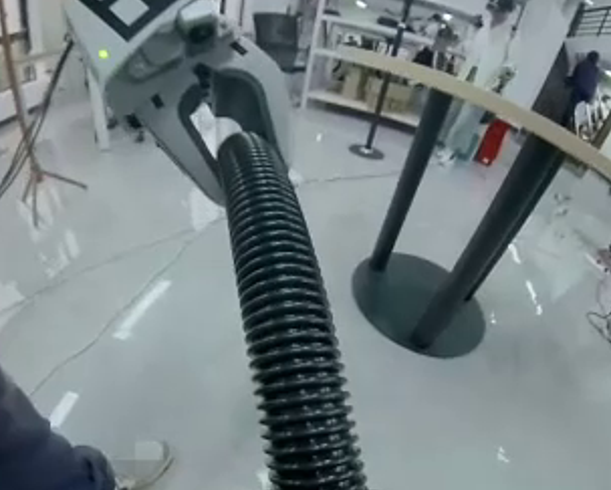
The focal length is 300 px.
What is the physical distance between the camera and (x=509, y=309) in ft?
4.001

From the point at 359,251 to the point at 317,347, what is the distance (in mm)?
1268

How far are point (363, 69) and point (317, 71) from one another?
1.974 ft

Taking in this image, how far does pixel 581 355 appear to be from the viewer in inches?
41.79

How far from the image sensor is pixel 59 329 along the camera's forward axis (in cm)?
81.7

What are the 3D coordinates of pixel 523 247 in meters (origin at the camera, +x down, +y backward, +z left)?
(-0.068, -1.795, -1.422)

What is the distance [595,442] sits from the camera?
0.693m

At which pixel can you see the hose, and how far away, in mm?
(307, 432), 96 mm

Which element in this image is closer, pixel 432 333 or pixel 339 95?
pixel 432 333

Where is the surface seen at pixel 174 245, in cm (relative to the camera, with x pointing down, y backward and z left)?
(-1.8, -122.0, 52.7)

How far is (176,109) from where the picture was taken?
0.222 m

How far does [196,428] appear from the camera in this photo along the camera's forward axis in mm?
635

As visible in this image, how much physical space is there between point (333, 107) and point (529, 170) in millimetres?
3492

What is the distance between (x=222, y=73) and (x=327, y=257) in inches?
42.36

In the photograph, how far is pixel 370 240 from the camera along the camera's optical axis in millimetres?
1440

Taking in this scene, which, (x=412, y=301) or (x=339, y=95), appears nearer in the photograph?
(x=412, y=301)

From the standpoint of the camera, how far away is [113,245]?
3.894 feet
